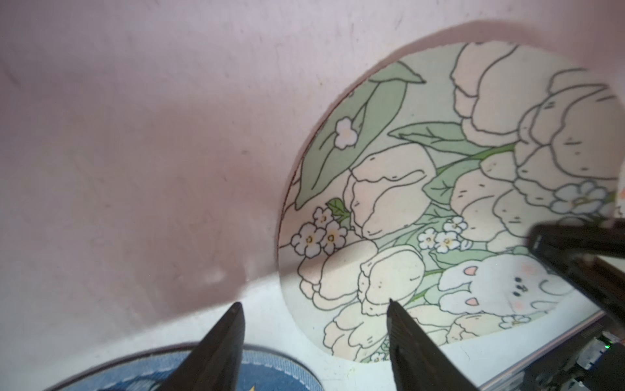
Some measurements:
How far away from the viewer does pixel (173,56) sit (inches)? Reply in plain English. I'd say 2.7 inches.
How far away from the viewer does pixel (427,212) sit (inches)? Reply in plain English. I'd say 4.5 inches.
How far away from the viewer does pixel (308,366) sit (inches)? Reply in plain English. I'd say 5.3 inches.
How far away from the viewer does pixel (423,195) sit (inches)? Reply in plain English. I'd say 4.4 inches.
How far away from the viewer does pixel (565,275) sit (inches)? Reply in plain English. I'd say 5.2 inches.
